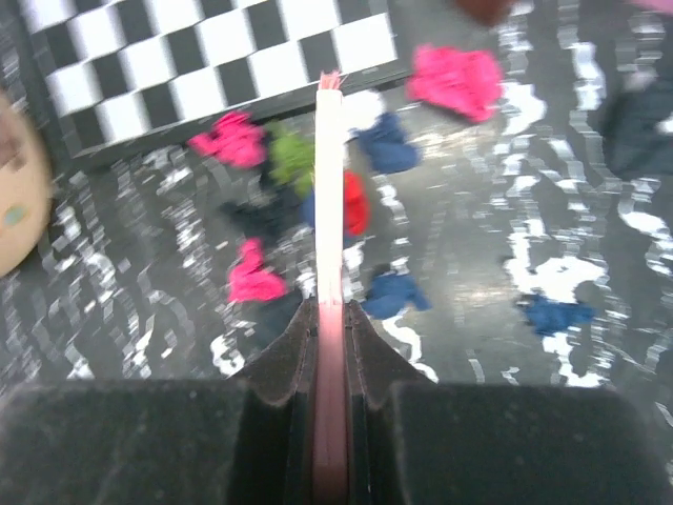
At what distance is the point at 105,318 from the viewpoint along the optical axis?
0.410 metres

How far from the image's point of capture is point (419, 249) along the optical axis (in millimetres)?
365

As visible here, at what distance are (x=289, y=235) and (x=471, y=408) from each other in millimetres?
348

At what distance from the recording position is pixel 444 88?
316 mm

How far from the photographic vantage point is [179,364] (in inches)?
16.13

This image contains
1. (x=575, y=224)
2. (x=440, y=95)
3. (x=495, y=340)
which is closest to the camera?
(x=440, y=95)

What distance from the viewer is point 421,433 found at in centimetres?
4.0

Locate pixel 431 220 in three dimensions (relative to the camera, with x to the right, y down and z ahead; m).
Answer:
(0.082, -0.032, 0.359)

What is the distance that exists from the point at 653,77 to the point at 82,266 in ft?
1.737

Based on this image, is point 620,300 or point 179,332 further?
point 179,332

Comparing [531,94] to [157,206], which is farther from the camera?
[157,206]

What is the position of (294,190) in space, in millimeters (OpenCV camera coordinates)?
(-37, -57, 361)

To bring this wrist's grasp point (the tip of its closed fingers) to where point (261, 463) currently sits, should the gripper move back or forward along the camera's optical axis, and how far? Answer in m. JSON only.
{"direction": "back", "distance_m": 0.099}

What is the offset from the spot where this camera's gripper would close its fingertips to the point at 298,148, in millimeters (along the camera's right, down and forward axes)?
(-32, -113, 206)

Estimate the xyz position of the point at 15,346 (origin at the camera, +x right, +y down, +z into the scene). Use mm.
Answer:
(-338, 94, 427)

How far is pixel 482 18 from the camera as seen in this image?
0.321 m

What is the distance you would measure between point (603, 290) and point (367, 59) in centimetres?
27.8

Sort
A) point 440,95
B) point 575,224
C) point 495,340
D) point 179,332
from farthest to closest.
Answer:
point 179,332 → point 495,340 → point 575,224 → point 440,95

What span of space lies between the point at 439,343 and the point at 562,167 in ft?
0.602

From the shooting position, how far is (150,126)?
35.2 cm

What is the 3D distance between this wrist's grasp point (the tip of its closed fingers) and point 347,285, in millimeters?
228

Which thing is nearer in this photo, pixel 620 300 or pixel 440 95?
pixel 440 95

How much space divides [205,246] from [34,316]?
0.204 m

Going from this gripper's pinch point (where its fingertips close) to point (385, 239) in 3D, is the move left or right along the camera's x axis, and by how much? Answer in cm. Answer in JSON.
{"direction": "right", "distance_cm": 4.4}

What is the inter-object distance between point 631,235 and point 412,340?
0.205 m

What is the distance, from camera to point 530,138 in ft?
1.114

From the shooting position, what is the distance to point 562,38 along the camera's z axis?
0.325 metres
